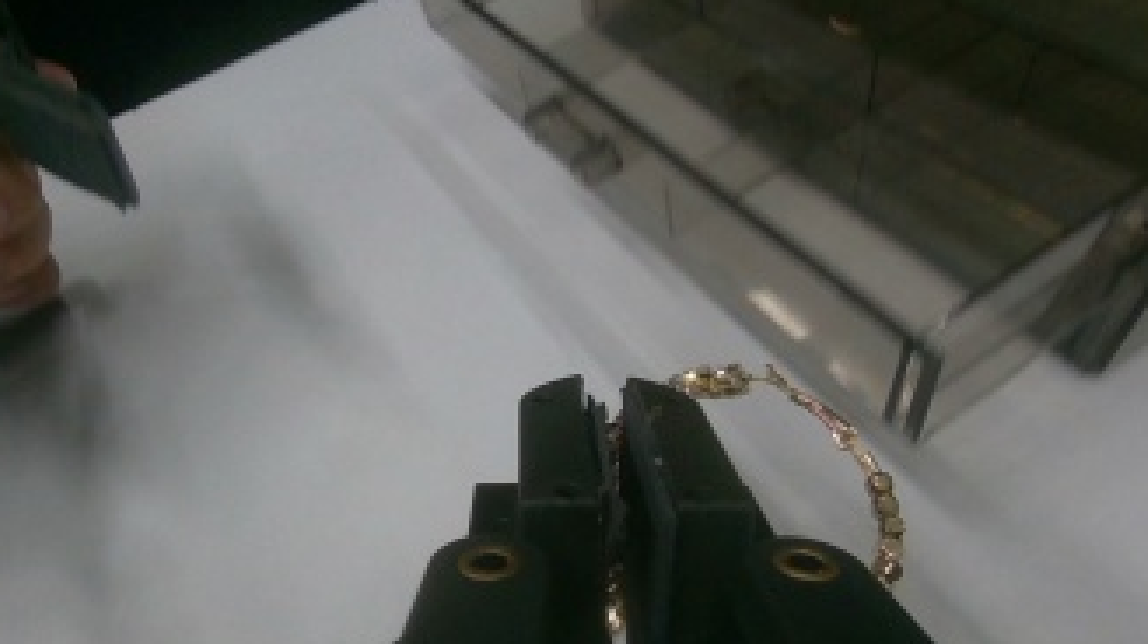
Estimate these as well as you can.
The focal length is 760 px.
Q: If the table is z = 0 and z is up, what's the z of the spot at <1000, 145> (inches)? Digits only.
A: 1.8
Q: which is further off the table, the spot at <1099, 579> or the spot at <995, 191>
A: spot at <995, 191>
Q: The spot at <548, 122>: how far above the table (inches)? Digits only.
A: 1.9
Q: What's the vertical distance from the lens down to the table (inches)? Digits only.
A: 6.8
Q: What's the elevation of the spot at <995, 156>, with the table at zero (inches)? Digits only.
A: 1.7
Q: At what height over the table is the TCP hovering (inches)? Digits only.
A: 3.1
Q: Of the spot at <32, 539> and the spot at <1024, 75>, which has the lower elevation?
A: spot at <32, 539>
